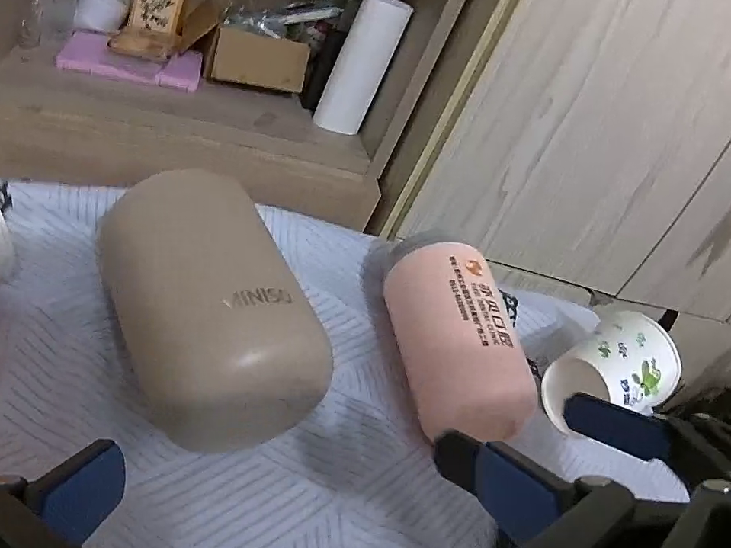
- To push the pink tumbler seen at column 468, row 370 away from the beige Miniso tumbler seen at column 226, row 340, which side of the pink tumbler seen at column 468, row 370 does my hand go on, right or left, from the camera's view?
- left
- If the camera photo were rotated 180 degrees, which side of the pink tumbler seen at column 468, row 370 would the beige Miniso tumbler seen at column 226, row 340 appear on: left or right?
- right
